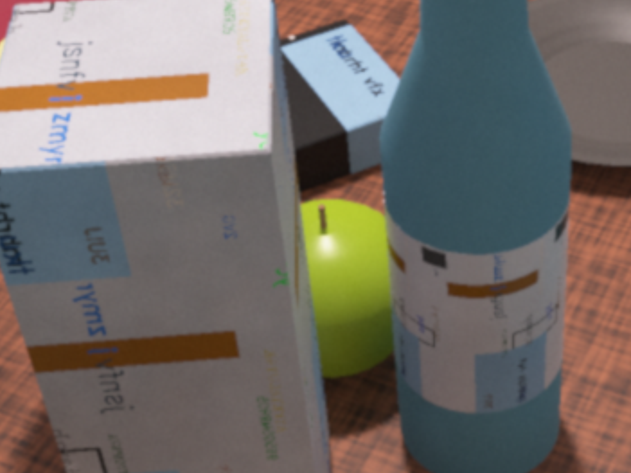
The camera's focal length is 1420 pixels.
(1) I need to know which is nearer the camera, the bottle seen at 477,184 or the surface at 522,421.
Solution: The bottle seen at 477,184.
(2) Which one is more distant from the lens: the surface at 518,378 or the surface at 47,279?
Solution: The surface at 518,378.
(3) Find the depth of the surface at 520,139.
Solution: Approximately 411mm.
(4) distance from the bottle seen at 477,184 to the surface at 520,139?
Solution: Approximately 18mm.
